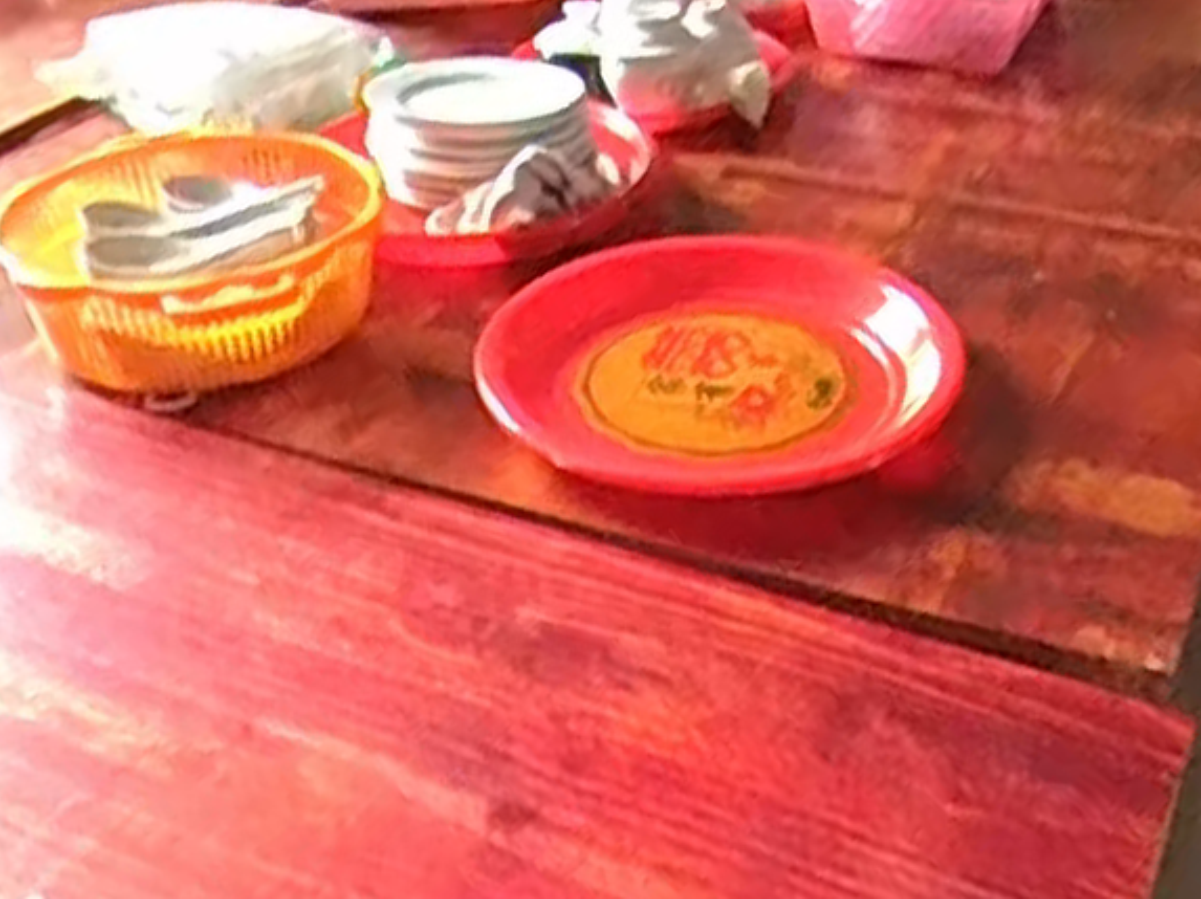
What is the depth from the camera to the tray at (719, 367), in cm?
87.3
